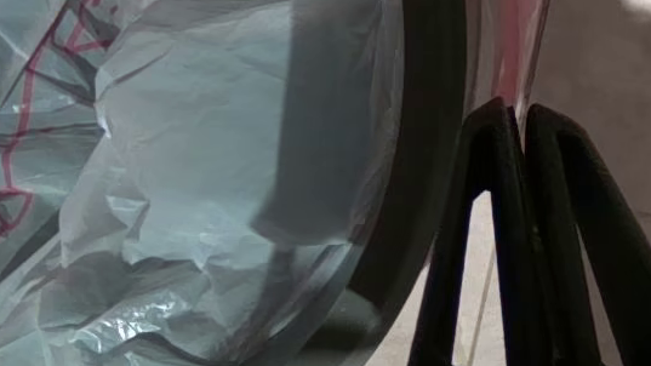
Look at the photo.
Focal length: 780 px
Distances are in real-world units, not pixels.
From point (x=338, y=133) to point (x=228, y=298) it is 4.6 cm.
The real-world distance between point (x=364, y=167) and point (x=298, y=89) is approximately 2.5 cm.
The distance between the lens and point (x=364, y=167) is 17.1 cm.
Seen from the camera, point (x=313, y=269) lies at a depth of 17.6 cm.
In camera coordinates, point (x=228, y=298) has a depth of 18.5 cm.
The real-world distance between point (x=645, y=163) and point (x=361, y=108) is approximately 29.7 cm.
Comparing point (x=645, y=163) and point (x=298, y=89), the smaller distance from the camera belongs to point (x=298, y=89).
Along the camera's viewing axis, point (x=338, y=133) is 17.6 cm out.
